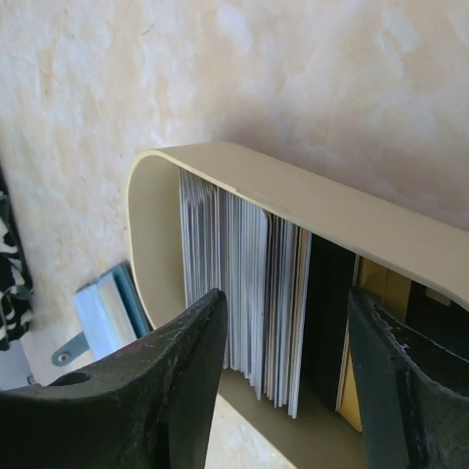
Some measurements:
| the beige tray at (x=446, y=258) L/R of the fingertips | right |
